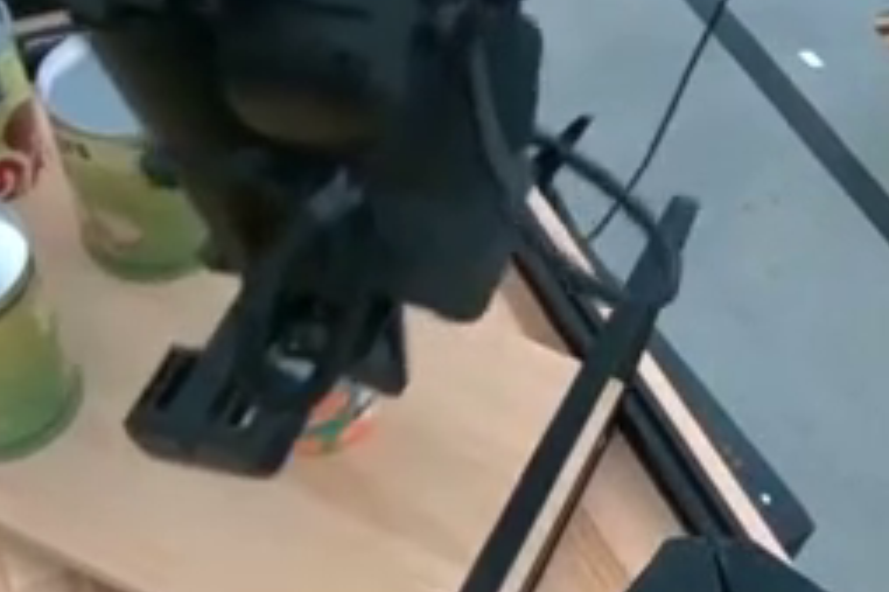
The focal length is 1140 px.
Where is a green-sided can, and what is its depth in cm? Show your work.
Position in the image: (145, 232)
Edge pixels: (40, 72), (172, 278)
Span in pixels = sqrt((172 - 40)^2 + (278 - 72)^2) = 245 px
Physical span ≈ 11.3 cm
Depth = focal length * physical span / span in pixels = 1140 * 11.3 / 245 = 52.6 cm
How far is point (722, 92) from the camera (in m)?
2.106
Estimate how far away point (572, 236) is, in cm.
66.7
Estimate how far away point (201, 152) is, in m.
0.341
